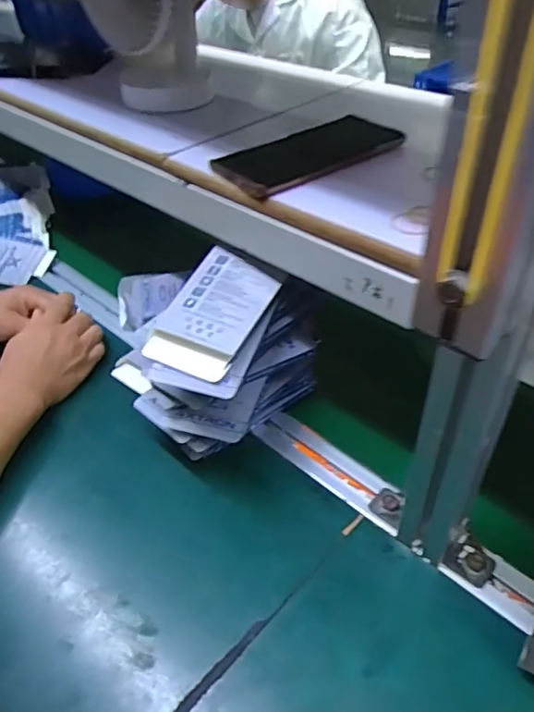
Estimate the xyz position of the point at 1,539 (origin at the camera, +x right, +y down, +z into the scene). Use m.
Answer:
(-0.234, 0.161, 0.485)

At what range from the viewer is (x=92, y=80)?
2.198ft

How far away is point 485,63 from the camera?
0.186 metres

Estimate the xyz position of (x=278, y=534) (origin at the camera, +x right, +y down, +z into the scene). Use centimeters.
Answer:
(1.0, 15.0, 46.4)

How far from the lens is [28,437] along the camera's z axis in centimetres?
53.5

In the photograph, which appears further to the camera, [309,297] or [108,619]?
[309,297]

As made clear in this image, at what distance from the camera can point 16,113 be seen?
64.1 cm

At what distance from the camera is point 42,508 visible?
1.636ft

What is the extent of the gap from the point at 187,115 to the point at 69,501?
15.87 inches

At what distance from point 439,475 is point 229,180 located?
0.274 m

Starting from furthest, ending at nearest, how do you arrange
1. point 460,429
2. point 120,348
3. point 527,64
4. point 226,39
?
point 226,39 > point 120,348 > point 460,429 > point 527,64

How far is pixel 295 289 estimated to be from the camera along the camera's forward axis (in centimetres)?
49.4

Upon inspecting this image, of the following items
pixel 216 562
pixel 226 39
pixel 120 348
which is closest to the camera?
pixel 216 562

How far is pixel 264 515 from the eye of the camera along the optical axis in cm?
48.0

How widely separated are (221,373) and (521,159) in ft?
0.909

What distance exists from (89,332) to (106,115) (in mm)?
228

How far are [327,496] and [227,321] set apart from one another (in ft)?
0.590

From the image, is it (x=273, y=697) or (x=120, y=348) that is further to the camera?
(x=120, y=348)

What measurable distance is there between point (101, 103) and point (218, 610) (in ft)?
1.708

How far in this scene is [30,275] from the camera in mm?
759

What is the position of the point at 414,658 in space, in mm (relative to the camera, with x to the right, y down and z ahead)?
(106, 218, 397)

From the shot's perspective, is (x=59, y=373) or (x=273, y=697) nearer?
(x=273, y=697)

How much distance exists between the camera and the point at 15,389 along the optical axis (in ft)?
1.747
